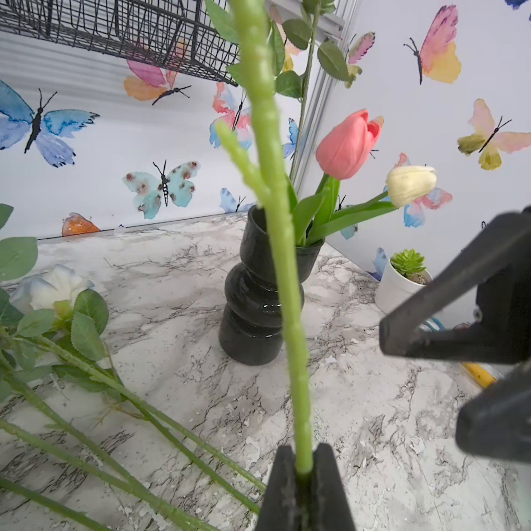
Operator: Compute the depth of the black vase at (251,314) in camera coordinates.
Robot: 36 cm
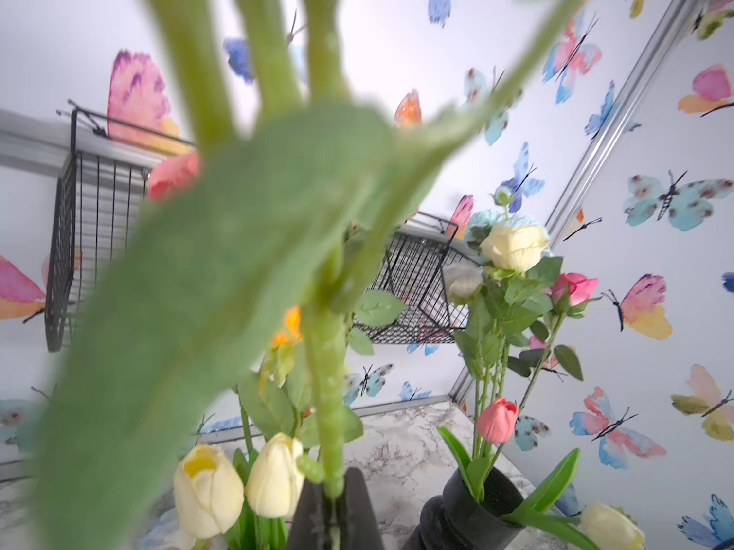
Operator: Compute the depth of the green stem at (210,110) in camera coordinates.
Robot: 5 cm
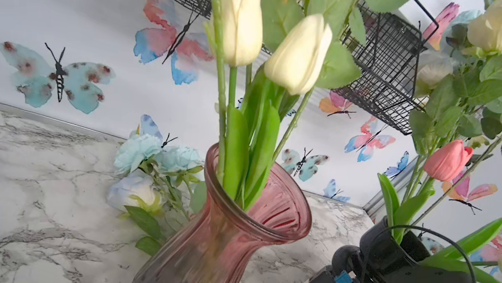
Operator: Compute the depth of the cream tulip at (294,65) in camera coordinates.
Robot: 17 cm
